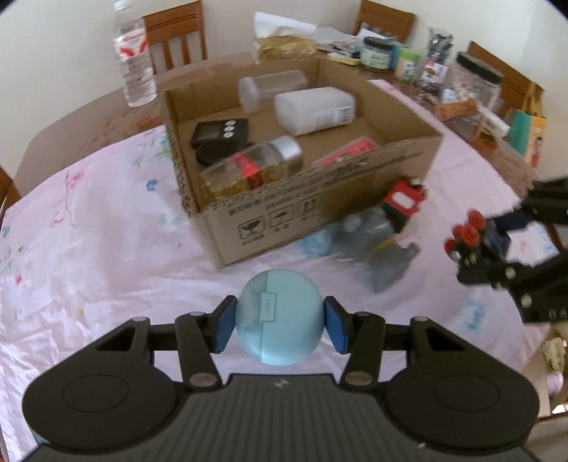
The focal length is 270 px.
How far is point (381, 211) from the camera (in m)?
0.213
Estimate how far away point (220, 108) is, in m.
0.344
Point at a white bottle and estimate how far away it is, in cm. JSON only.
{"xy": [314, 110], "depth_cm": 27.5}
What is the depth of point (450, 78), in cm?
32.1
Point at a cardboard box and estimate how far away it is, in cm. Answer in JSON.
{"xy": [270, 220], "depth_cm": 19.7}
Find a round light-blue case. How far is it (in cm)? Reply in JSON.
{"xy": [280, 316], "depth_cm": 12.8}
